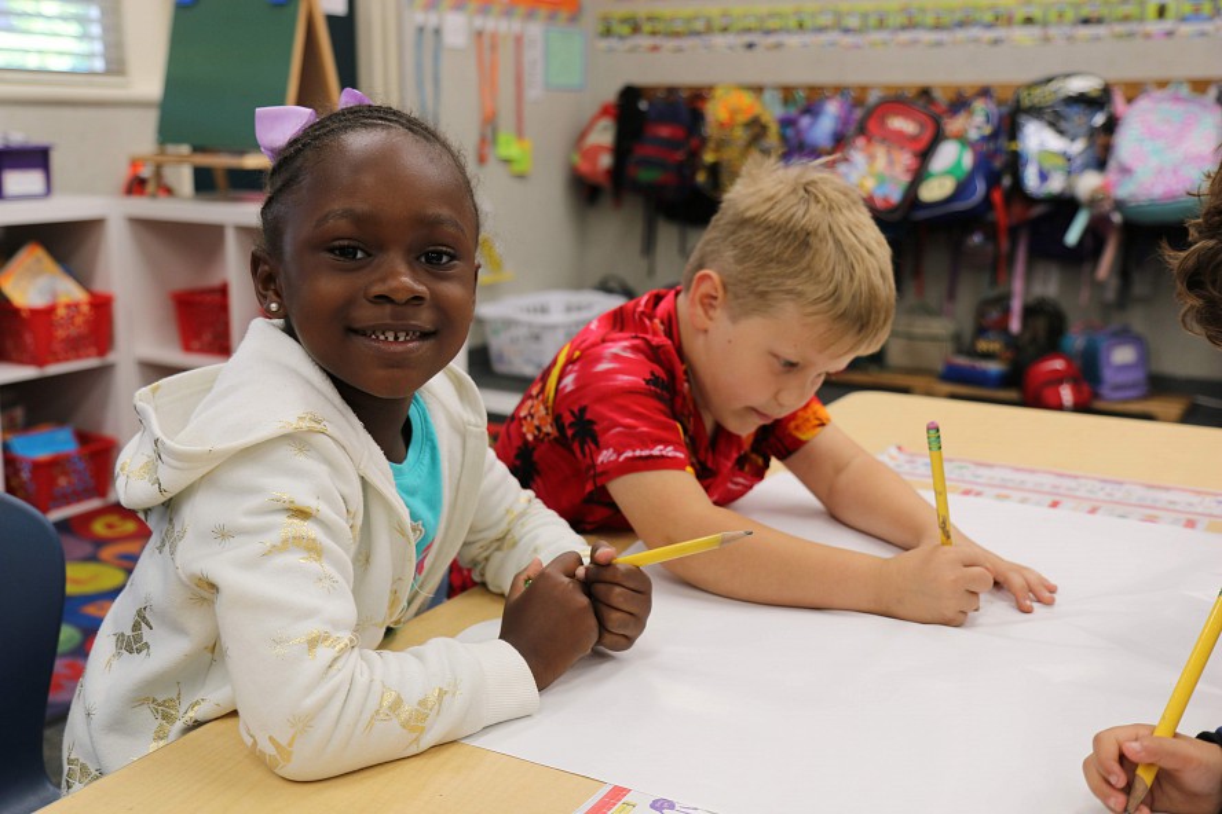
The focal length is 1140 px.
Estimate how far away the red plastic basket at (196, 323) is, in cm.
286.7
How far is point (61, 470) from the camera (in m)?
2.73
